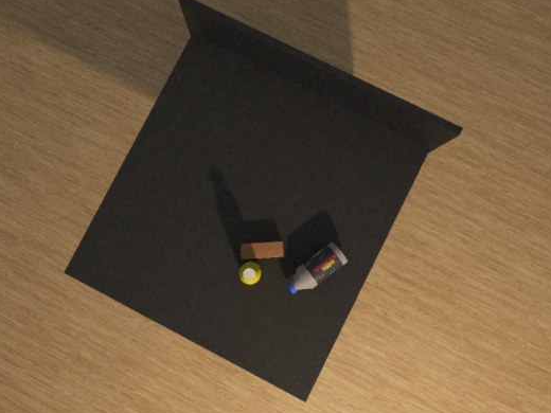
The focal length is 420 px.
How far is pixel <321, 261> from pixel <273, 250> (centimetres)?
13 centimeters.
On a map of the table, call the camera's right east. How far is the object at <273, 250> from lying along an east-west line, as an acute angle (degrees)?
4°.
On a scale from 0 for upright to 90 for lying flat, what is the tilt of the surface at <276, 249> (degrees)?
90°.
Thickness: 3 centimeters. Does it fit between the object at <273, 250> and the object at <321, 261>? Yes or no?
Yes.
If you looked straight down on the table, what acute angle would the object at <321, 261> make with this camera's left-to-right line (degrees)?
37°.
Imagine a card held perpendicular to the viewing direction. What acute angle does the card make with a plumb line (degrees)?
84°.
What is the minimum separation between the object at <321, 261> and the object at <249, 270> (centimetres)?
7 centimeters.
